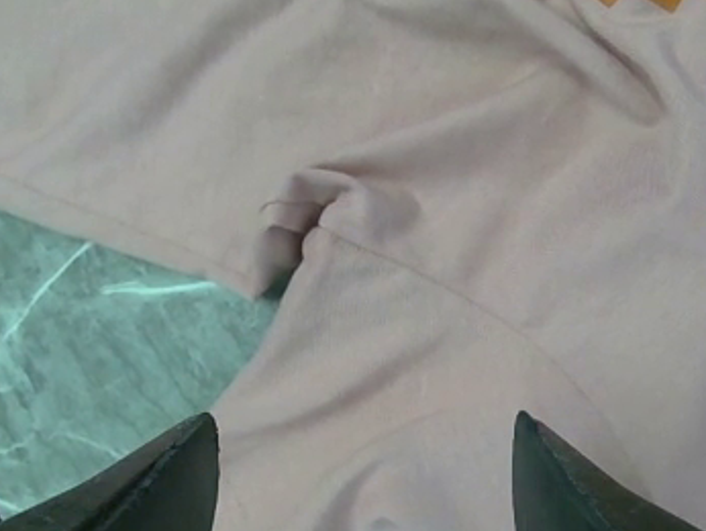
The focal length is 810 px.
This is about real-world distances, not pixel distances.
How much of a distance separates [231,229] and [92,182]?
59 millimetres

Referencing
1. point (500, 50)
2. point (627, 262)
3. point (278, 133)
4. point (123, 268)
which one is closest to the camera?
point (627, 262)

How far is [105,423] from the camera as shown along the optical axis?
12.01 inches

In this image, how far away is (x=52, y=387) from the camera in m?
0.313

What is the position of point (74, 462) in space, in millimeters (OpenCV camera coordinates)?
(-109, 77, 313)

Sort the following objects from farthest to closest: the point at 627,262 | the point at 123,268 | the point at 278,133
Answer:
the point at 123,268 → the point at 278,133 → the point at 627,262

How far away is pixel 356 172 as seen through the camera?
25.2 cm

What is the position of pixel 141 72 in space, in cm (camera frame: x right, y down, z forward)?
(-7.1, -6.4, 28.1)

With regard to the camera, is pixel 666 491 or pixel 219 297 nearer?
pixel 666 491

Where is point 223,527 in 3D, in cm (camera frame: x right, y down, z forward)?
(-4.6, 9.4, 28.3)

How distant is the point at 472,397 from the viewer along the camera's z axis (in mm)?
246

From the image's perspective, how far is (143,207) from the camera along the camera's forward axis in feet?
0.938

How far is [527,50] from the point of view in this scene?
0.226 metres

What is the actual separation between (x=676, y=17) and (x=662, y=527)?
150mm

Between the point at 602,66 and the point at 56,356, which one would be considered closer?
the point at 602,66

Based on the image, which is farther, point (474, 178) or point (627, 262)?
point (474, 178)

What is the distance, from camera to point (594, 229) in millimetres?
215

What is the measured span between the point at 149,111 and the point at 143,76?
0.012 m

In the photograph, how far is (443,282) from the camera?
24.5 centimetres

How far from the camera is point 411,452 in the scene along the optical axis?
247 millimetres

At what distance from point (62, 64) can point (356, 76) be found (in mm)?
113

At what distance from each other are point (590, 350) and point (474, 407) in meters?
0.044

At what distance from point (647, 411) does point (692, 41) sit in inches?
3.67
